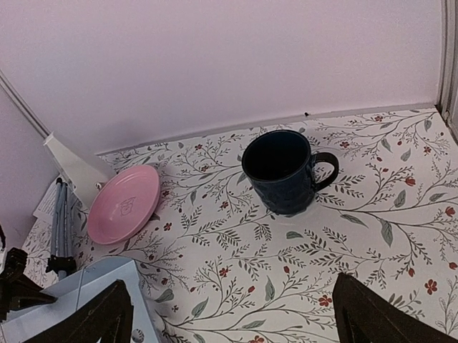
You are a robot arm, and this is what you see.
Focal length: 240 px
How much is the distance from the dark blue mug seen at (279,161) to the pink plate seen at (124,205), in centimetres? Somewhere around 33.7cm.
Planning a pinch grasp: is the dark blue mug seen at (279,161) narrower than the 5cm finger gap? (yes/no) No
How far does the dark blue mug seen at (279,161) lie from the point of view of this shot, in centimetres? 34.0cm from the camera.
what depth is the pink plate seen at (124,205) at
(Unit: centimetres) Estimated at 48.3cm.
